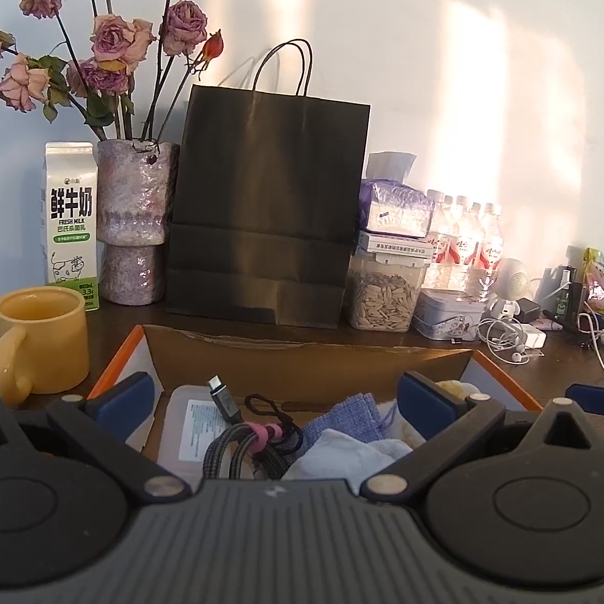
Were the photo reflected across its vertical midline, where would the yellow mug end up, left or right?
right
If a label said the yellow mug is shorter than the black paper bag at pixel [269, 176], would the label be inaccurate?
no
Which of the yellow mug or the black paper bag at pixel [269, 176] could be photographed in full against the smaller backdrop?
the yellow mug
